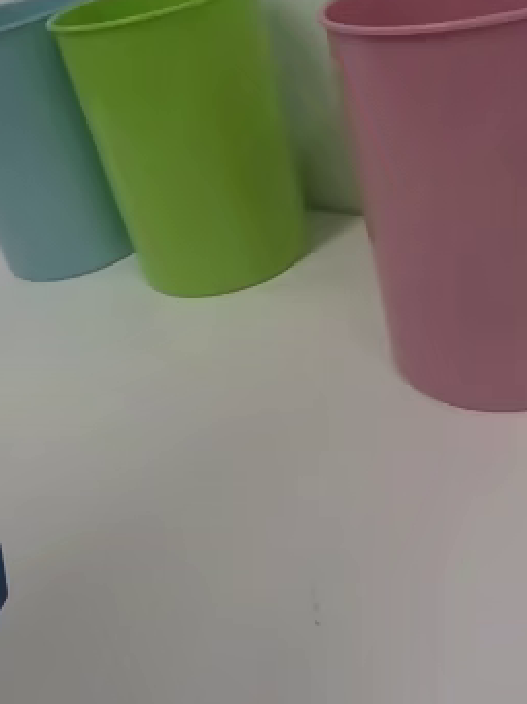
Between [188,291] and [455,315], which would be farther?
[188,291]

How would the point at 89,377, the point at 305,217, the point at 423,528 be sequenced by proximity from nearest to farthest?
1. the point at 423,528
2. the point at 89,377
3. the point at 305,217

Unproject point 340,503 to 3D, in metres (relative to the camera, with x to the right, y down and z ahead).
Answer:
(0.042, 0.081, 0.435)

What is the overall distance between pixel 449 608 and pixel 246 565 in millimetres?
105

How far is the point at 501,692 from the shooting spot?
12.79 inches

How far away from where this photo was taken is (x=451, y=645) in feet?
1.142

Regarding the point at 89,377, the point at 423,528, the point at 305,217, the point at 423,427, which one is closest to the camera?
the point at 423,528

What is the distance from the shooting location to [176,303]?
665 mm

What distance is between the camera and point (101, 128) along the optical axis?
0.613 metres

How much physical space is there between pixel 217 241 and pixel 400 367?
0.197 metres

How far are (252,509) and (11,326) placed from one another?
1.135 ft

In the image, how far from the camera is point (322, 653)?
36.1cm

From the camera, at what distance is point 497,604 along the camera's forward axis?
359mm

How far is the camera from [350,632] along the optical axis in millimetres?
365

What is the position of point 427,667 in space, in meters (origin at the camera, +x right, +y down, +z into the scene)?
(0.069, 0.133, 0.342)

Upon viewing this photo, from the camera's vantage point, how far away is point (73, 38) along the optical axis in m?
0.568

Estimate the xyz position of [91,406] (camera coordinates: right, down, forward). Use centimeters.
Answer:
(-11.8, 3.7, 56.8)

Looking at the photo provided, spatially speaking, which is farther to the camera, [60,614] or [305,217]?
[305,217]

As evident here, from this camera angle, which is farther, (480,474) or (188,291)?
(188,291)

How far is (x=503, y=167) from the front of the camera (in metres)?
0.380

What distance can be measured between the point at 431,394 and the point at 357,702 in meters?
0.204

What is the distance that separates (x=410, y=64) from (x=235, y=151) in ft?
0.838

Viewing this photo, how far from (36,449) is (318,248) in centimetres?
29.0
